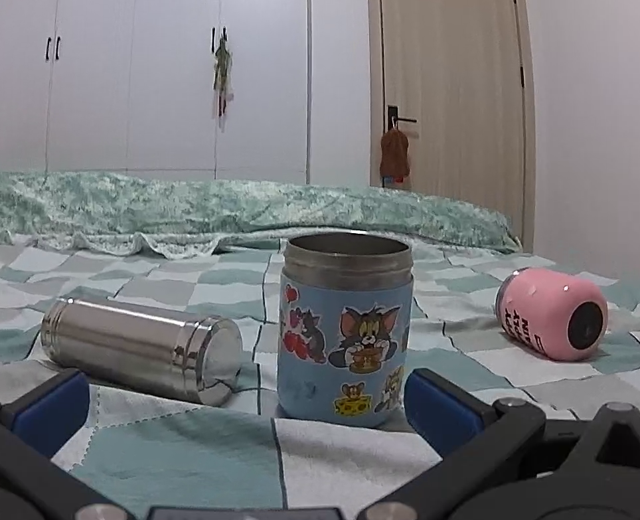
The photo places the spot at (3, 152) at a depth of 2.2m.
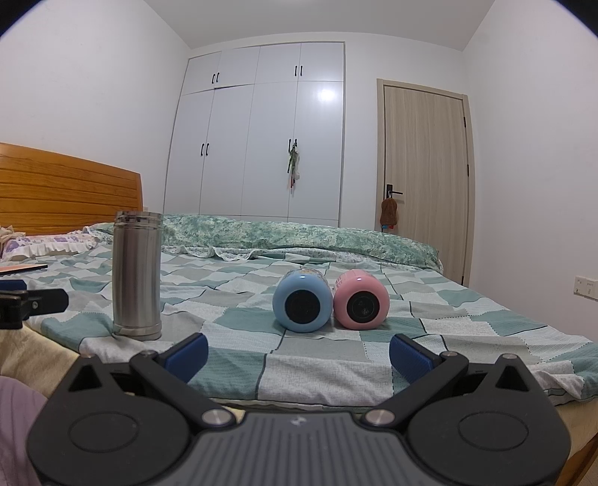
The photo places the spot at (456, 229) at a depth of 2.2m.
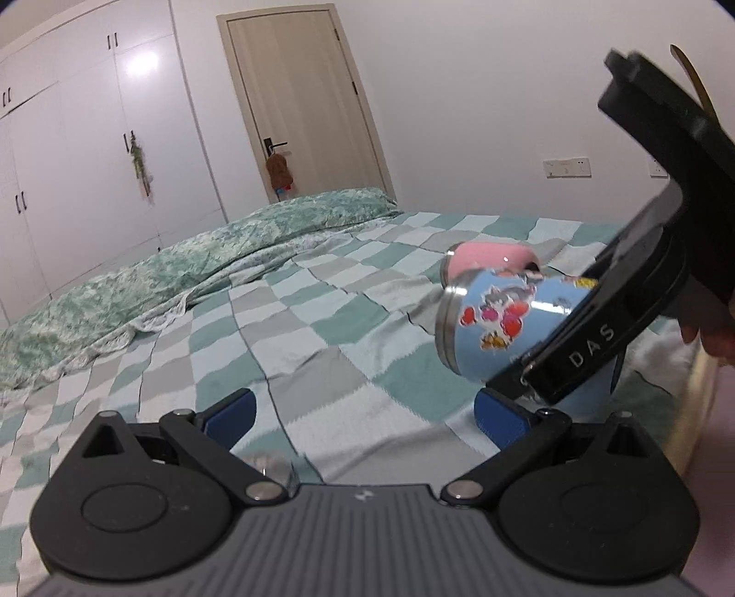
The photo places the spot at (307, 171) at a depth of 2.2m.
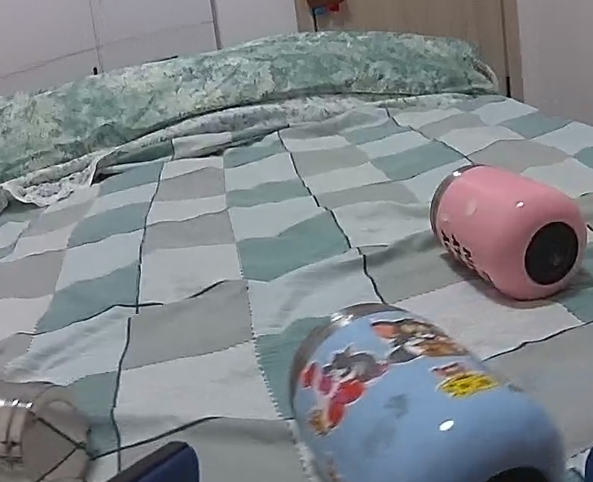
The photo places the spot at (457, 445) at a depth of 0.2m.
